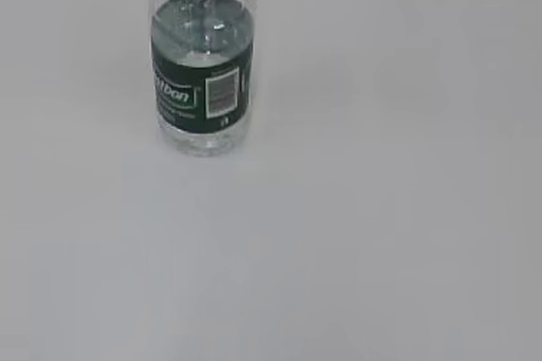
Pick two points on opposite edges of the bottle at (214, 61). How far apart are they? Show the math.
Physical size ≈ 5.6 cm
Edges: (151, 61), (252, 61)
Apparent size = 252 - 151 = 101 px
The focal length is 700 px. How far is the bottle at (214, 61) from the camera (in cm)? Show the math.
Distance from the camera = focal length * physical size / apparent size = 700 * 5.6 / 101 = 38.8 cm
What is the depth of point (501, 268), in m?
0.403
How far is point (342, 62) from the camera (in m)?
0.491
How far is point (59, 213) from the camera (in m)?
0.425
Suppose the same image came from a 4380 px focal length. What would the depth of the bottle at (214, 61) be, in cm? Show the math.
Distance from the camera = focal length * physical size / apparent size = 4380 * 5.6 / 101 = 242.9 cm
